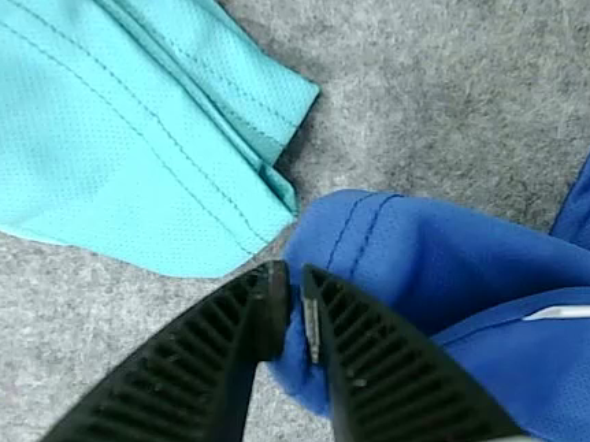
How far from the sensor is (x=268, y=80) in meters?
0.17

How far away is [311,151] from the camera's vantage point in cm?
18.2

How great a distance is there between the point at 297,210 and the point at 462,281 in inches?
2.34

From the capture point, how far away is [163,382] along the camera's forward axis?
95 mm

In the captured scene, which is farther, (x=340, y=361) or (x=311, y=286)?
(x=311, y=286)

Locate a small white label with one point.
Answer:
[574, 311]

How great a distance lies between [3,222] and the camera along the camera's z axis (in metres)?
0.18

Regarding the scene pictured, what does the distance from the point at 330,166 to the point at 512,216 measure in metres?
0.06

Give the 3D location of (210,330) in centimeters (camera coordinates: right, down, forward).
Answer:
(-1.5, 1.9, 10.9)

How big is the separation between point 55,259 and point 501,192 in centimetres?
13.9

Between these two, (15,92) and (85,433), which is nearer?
(85,433)

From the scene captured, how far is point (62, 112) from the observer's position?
158 millimetres

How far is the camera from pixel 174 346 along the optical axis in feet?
0.34

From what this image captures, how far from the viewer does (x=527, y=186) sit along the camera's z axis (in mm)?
183

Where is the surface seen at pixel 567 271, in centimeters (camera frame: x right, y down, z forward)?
(6.2, 1.2, 14.2)

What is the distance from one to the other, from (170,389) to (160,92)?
0.283 ft

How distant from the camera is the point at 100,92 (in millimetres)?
157

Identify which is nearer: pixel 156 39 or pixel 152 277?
pixel 156 39

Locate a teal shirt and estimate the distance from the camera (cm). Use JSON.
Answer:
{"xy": [59, 92], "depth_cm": 15.5}
